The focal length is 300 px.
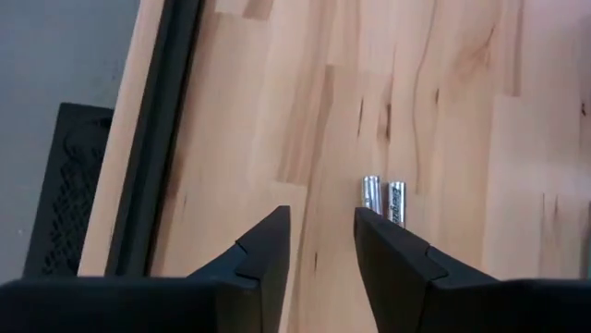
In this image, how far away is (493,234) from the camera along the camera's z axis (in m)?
0.214

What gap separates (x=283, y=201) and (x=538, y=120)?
203mm

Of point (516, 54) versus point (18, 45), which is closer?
point (516, 54)

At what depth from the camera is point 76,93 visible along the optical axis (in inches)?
39.63

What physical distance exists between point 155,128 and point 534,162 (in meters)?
0.271

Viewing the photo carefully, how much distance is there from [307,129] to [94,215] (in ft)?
0.499

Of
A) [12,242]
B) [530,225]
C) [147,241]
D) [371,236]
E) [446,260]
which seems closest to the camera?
[446,260]

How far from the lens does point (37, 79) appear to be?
1.005m

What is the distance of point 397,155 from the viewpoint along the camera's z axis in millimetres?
215

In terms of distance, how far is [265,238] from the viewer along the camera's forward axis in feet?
0.255

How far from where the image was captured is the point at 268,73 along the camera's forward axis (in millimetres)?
216

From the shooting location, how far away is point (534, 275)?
21.3 centimetres

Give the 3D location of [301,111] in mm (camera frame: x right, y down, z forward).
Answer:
(2, -41, 214)

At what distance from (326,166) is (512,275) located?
15.4 centimetres

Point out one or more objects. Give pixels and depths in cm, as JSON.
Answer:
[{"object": "black frame rail", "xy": [152, 139], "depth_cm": 19.0}]

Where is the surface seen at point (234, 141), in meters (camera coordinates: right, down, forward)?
(-0.045, -0.020, 0.208)

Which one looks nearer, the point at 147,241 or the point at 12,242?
the point at 147,241

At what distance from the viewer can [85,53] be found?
3.346 feet
